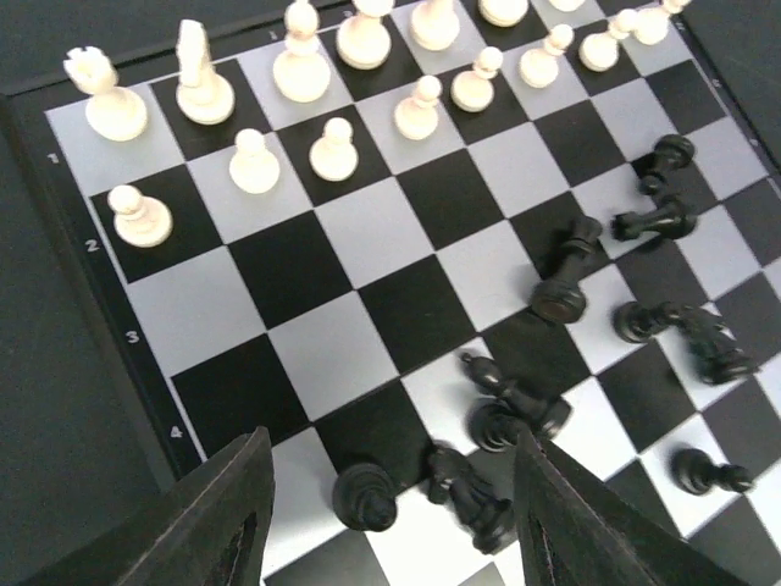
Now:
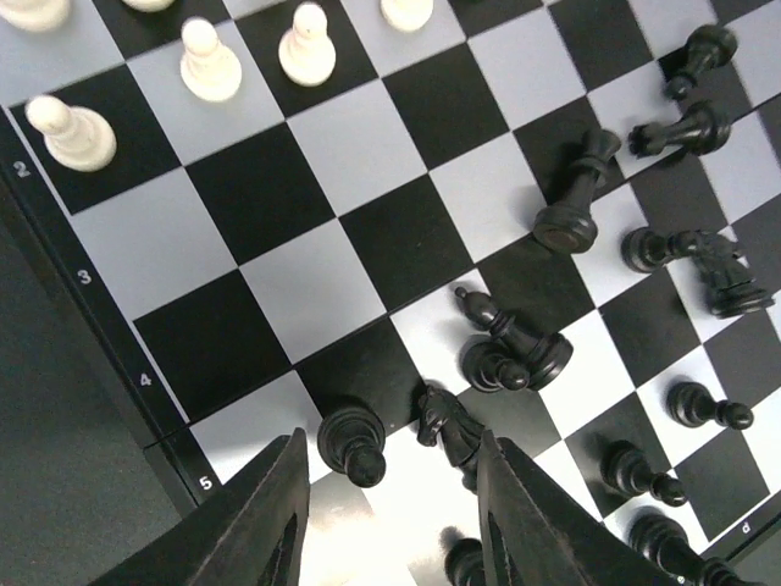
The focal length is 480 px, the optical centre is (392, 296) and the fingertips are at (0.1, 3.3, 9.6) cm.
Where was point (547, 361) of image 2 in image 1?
[547, 419]
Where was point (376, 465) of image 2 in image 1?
[388, 508]
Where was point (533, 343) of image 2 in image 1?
[534, 404]
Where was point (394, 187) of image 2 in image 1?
[406, 264]
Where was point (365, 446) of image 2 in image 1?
[377, 492]
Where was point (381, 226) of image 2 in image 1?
[394, 298]
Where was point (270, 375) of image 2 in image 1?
[290, 431]
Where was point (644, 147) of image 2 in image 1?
[624, 231]
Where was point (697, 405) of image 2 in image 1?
[699, 471]
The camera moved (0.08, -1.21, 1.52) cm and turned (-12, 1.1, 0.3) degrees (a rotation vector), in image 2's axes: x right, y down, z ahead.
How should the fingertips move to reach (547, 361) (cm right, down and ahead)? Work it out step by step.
In image 1: (547, 419)
Lens distortion: small
Corrected for the turn = (547, 419) rotated by (12, -1.1, -0.3) degrees = (533, 315)
Parallax in y = 315 - 361 = -46 px
Pixels from centre = 315 - 296 = 19 px
Depth = (focal length · move down - pixels from centre · move ahead) / parallax = (480 · (-1.21) - 19 · 1.52) / (-46) = (-580.8 - 28.88) / (-46) = -609.68 / (-46) = 13.3 cm
Right of the camera = (x - centre x) · depth / focal length = (547 - 392) · 13.3 / 480 = 4.3 cm
Down from the camera = (y - centre y) · depth / focal length = (361 - 296) · 13.3 / 480 = 1.8 cm
Offset = (right, down, depth) - fingertips = (4.3, 1.8, 13.3) - (0.1, 3.3, 9.6) = (4.2, -1.5, 3.7) cm
Between the fingers? no
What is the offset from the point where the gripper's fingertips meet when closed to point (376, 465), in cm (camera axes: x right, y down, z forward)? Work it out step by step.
In image 1: (388, 508)
Lens distortion: small
Corrected for the turn = (388, 508) rotated by (12, -1.1, -0.3) degrees = (380, 397)
Parallax in y = 397 - 465 = -68 px
Pixels from centre = 397 - 296 = 101 px
Depth = (focal length · move down - pixels from centre · move ahead) / parallax = (480 · (-1.21) - 101 · 1.52) / (-68) = (-580.8 - 153.52) / (-68) = -734.32 / (-68) = 10.8 cm
Right of the camera = (x - centre x) · depth / focal length = (376 - 392) · 10.8 / 480 = -0.4 cm
Down from the camera = (y - centre y) · depth / focal length = (465 - 296) · 10.8 / 480 = 3.8 cm
Offset = (right, down, depth) - fingertips = (-0.4, 3.8, 10.8) - (0.1, 3.3, 9.6) = (-0.5, 0.5, 1.2) cm
Between the fingers? maybe
